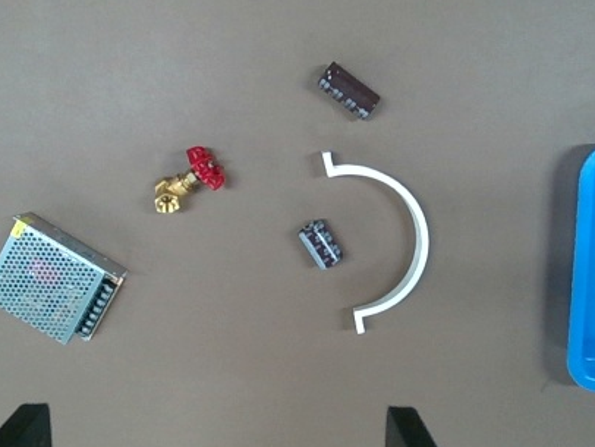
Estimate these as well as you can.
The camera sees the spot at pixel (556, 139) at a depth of 610 mm.
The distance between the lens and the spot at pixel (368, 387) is 653 mm.
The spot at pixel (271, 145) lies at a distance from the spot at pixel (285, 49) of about 100 mm.
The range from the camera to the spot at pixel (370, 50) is 591 mm.
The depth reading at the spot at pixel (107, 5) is 577 mm.
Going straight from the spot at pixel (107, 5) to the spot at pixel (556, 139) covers 488 mm.
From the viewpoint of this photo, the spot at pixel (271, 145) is 604 mm away.
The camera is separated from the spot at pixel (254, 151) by 605 mm.
